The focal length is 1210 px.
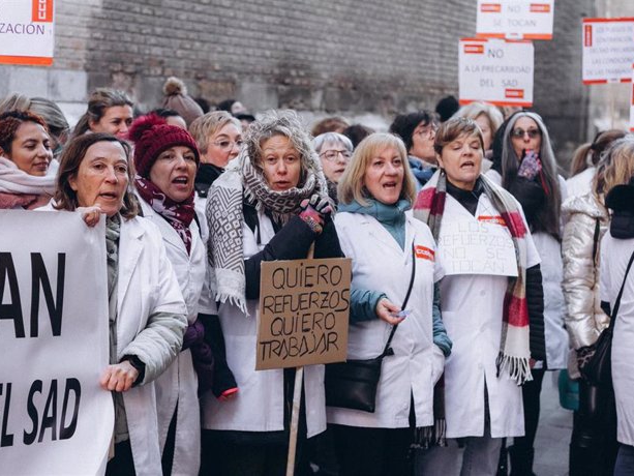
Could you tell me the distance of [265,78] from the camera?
15.5 m

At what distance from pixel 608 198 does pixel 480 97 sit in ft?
18.3

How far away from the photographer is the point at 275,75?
15759 millimetres

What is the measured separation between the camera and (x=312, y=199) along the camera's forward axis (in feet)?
17.4

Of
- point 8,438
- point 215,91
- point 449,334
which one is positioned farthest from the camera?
point 215,91

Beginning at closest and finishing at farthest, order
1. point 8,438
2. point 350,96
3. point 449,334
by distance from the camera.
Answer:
point 8,438 → point 449,334 → point 350,96

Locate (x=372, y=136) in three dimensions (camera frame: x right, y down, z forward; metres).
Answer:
(0.27, -0.50, 5.96)

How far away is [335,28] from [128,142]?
492 inches

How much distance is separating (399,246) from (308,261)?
0.78m

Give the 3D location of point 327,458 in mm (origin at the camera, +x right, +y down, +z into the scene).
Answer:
(63, 1345, 7383)

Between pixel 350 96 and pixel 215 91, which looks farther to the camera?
pixel 350 96

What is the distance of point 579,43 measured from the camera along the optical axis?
23.9 metres

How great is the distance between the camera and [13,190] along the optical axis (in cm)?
512

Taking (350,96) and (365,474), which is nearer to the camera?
(365,474)

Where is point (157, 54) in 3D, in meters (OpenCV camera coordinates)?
(-1.77, -2.04, 13.49)

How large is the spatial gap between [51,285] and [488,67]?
7.65m

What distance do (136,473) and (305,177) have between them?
64.7 inches

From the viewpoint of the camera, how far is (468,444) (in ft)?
20.9

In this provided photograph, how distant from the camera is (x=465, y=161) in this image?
6.33m

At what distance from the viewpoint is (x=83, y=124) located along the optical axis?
7300 millimetres

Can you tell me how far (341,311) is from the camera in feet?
17.7

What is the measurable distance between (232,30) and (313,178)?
9691 millimetres

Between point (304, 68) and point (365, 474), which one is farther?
point (304, 68)
